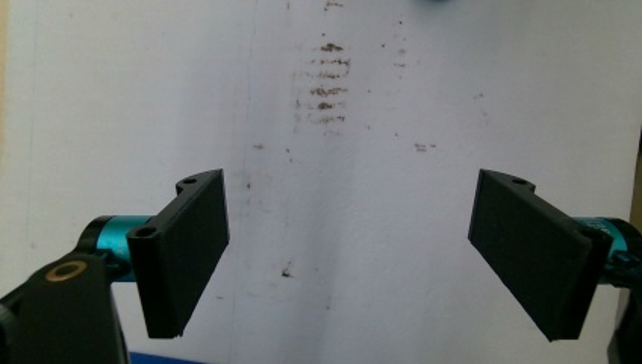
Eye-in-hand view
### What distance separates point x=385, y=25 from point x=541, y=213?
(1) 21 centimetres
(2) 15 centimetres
(1) 21 centimetres

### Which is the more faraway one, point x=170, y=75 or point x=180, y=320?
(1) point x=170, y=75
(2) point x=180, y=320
(1) point x=170, y=75

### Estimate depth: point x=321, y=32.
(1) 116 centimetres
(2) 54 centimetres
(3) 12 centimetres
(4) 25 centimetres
(4) 25 centimetres

